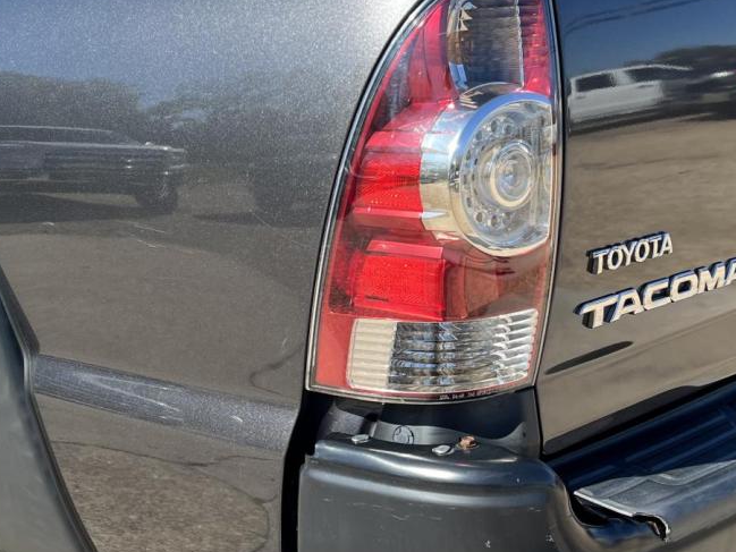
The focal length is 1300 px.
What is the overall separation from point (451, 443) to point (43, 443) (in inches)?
24.2

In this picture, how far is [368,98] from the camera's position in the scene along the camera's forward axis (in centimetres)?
142

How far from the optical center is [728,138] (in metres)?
1.73

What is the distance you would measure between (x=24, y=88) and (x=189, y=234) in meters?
0.35

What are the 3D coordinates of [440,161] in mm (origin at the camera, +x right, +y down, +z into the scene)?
(78, -123, 1406)

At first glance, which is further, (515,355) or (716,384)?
(716,384)

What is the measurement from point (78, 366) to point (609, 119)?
2.48ft

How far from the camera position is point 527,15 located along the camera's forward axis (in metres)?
1.46

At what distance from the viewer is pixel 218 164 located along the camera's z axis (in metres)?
1.53

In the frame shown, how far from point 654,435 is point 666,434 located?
0.8 inches

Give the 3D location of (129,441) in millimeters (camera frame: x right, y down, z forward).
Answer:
(-309, 215, 1664)

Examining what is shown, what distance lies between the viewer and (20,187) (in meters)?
1.72

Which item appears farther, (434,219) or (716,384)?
(716,384)

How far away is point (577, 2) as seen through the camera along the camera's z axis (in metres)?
1.51

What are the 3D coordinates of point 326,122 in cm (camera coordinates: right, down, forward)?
(-5, -17, 145)

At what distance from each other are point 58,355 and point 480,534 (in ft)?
2.12

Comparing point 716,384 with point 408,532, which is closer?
point 408,532

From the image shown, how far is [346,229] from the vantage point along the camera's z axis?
145cm

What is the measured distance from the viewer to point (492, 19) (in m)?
1.44

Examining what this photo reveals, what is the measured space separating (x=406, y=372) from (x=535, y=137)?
0.99 feet

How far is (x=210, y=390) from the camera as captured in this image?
5.20 ft
